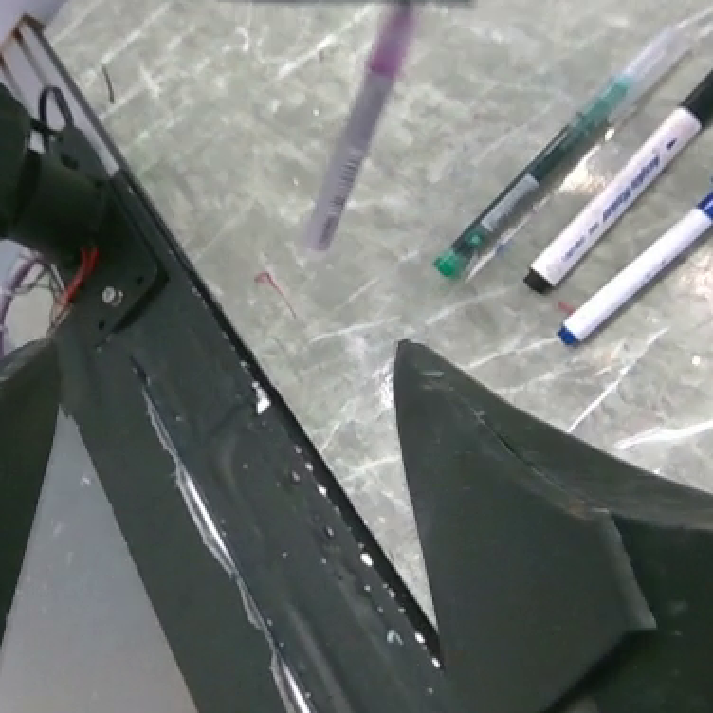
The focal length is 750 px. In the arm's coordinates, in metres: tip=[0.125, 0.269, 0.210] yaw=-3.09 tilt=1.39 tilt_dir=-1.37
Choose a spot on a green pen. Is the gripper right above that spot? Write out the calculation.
Green pen: at (628, 86)
Going straight down, the gripper lands at: (564, 494)
Error right in the image ≈ 0.059 m
Error up in the image ≈ 0.162 m
Image right, in the arm's axes = (cos(yaw), sin(yaw)) = (cos(-3.09), sin(-3.09)) = (-0.999, -0.052)
Image up, in the arm's axes = (-sin(yaw), cos(yaw)) = (0.052, -0.999)
Move = error right × image right + error up × image up = 0.059 × (-0.999, -0.052) + 0.162 × (0.052, -0.999) = (-0.051, -0.165) m
Target = tip + move = (0.125, 0.269) + (-0.051, -0.165) = (0.074, 0.104) m
Length of the move = √((-0.051)² + (-0.165)²) = 0.173 m
Lined up (within 0.02 m)? 0.173 ≥ 0.02, so no
